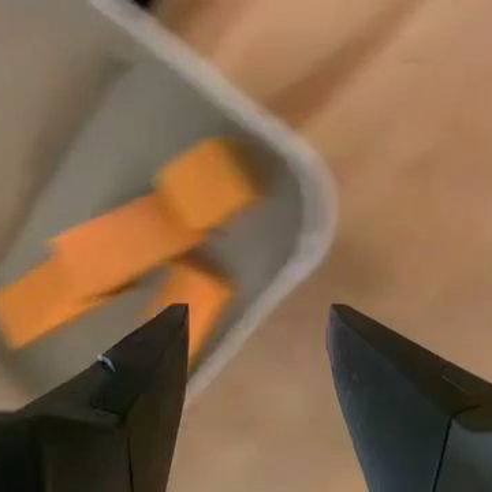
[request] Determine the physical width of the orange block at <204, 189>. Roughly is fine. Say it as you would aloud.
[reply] Thirty-three millimetres
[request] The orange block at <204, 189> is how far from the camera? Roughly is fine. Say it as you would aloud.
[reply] One hundred seventy-seven millimetres
